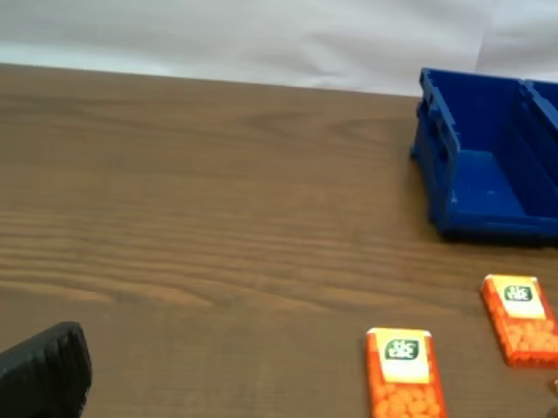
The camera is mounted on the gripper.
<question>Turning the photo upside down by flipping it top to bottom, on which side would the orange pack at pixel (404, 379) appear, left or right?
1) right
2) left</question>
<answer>1</answer>
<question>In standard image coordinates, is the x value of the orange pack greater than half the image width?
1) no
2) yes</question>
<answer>2</answer>
